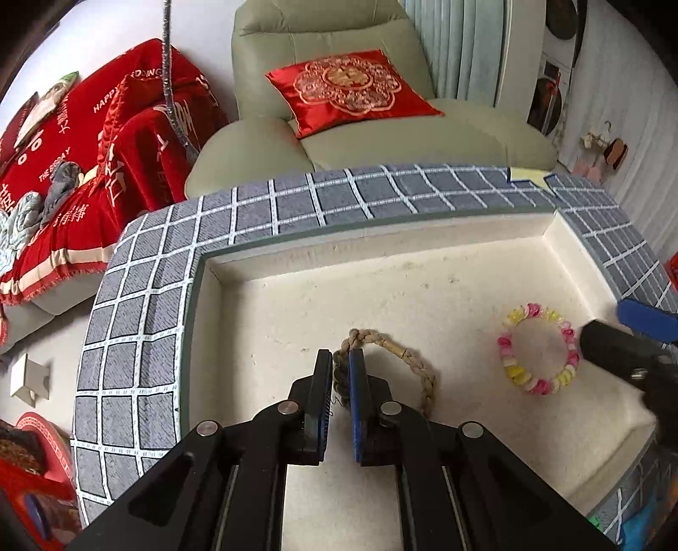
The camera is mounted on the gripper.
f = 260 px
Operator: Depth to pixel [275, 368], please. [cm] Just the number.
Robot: 13.7
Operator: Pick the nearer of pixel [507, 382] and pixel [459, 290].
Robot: pixel [507, 382]
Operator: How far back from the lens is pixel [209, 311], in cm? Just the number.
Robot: 14.2
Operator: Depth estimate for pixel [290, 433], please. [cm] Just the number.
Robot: 7.2
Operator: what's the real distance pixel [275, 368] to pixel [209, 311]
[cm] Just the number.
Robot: 5.3
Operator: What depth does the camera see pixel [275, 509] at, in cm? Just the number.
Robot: 4.2
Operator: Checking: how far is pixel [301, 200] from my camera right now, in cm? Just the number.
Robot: 23.2
